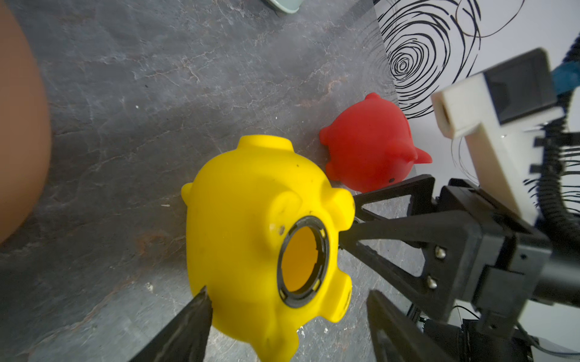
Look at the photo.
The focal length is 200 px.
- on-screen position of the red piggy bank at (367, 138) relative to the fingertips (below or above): above
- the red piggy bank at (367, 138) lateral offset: right: 92 mm
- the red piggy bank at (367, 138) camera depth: 235 mm
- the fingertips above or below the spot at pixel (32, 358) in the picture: above
